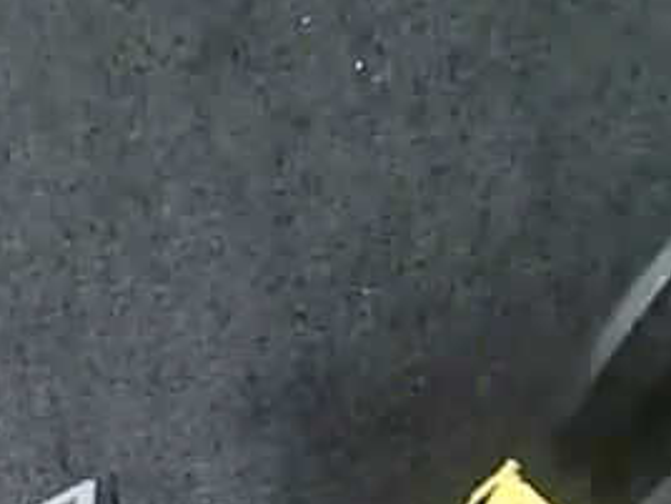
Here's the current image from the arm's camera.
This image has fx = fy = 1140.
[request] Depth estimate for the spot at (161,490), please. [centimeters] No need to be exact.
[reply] 15
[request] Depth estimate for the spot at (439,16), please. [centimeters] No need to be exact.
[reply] 15
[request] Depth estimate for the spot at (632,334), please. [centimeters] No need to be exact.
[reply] 14
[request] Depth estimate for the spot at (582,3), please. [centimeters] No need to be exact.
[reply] 15
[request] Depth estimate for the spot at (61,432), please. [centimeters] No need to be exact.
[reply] 15
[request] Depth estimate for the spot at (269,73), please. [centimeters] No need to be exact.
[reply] 15
